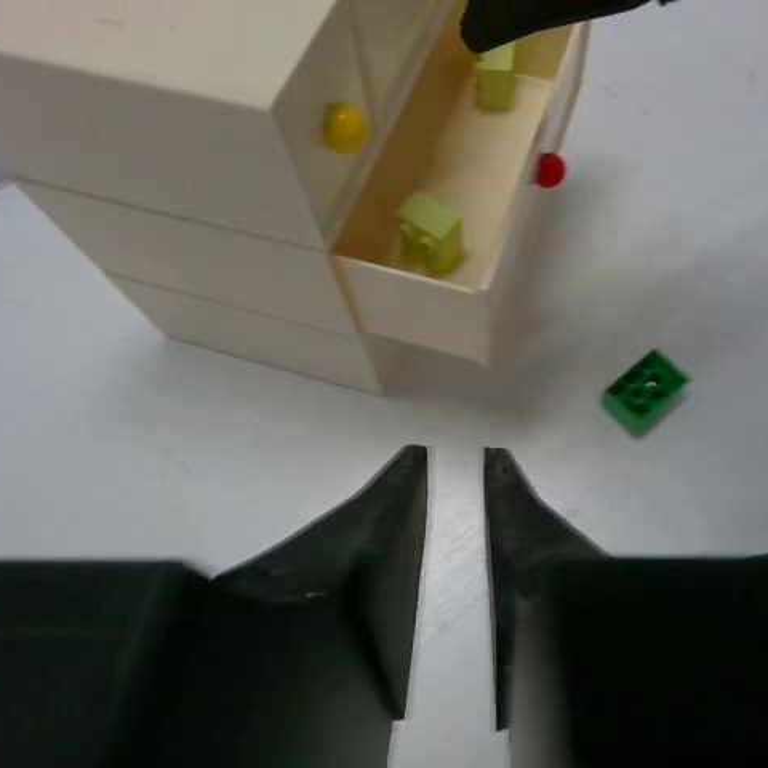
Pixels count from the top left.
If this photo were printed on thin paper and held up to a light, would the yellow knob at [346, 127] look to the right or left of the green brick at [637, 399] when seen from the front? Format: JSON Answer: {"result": "left"}
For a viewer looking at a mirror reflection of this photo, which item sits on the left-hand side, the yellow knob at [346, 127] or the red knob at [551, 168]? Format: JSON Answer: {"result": "the red knob"}
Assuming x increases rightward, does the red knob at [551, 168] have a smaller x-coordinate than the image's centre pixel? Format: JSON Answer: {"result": "no"}
